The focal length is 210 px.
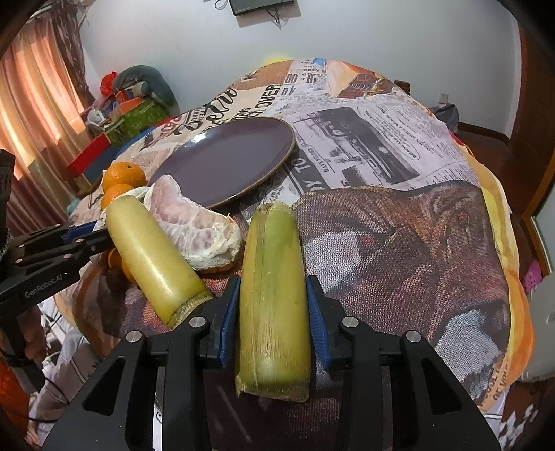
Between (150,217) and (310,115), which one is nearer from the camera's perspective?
(150,217)

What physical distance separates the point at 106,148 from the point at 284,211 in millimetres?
1257

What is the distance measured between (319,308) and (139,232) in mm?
115

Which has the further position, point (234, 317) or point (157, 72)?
point (157, 72)

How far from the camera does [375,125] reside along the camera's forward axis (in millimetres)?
241

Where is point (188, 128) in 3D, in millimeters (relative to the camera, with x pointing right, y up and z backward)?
(-176, 216, -396)

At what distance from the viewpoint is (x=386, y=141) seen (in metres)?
0.222

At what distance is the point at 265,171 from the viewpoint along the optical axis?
189 mm

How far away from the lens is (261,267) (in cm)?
10.4

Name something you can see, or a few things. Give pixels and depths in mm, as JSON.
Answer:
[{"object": "pomelo segment", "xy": [198, 226], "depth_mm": 148}, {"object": "plate", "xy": [271, 139], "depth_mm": 237}, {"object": "newspaper-print cloth", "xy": [364, 139], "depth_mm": 221}]

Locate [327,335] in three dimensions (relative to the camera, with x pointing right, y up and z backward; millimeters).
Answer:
(21, -40, -72)

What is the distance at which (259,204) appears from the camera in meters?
0.180

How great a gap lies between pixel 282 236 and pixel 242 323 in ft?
0.170

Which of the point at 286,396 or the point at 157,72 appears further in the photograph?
the point at 157,72

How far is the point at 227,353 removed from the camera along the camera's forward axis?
71 mm

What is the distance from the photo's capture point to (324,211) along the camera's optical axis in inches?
6.33

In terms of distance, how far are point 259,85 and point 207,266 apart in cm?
56.2

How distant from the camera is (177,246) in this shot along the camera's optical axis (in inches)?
5.61
